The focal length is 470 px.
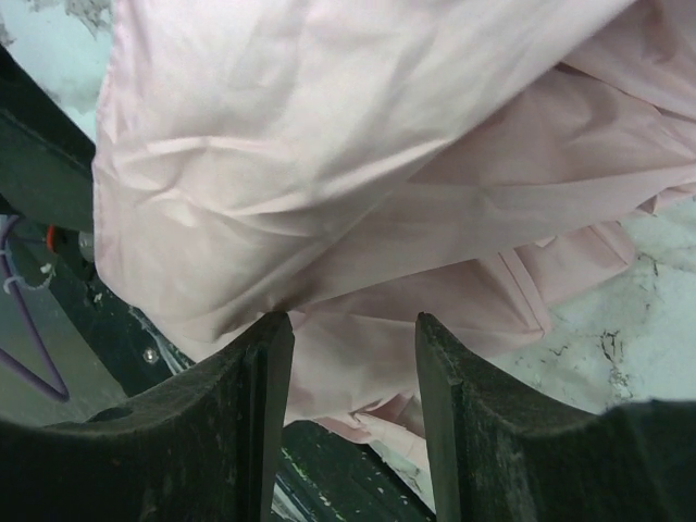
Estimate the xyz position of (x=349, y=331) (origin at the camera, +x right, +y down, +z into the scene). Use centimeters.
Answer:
(0.1, 2.4, 15.8)

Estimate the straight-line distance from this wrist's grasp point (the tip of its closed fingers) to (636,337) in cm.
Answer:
12.2

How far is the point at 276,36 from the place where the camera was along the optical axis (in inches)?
3.56

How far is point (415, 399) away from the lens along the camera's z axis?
23.5cm

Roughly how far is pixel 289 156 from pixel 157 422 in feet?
0.189

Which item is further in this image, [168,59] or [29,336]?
[29,336]

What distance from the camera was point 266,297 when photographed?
0.129 metres

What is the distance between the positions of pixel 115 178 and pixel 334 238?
0.058m

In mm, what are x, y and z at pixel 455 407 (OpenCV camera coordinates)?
(18, 25, 80)

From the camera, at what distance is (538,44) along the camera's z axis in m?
0.081

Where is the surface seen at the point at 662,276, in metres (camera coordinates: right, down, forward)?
(0.124, 0.006, 0.179)

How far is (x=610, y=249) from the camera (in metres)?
0.178

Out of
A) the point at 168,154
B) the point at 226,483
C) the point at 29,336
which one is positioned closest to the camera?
the point at 226,483

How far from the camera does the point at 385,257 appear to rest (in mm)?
129

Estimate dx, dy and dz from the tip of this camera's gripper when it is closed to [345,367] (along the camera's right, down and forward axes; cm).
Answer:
(-0.2, 1.7, 1.4)

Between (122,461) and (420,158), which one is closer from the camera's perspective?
(122,461)

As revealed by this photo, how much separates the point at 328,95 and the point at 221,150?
0.028 meters

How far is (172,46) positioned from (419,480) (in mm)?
224

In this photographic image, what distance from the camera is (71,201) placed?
15.8 centimetres

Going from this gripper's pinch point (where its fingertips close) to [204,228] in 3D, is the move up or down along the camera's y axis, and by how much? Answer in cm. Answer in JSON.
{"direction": "up", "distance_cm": 2.7}

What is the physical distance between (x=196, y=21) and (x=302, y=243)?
5.1cm

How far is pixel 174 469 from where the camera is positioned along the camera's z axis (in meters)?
0.063

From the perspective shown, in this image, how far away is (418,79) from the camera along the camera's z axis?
8.7 centimetres

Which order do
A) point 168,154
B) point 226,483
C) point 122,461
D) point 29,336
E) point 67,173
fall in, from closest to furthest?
point 122,461, point 226,483, point 168,154, point 67,173, point 29,336

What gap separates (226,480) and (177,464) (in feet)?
0.078

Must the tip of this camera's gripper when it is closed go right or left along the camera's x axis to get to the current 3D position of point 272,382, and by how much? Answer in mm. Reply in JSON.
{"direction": "left", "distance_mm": 20}

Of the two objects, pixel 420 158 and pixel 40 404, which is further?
pixel 40 404
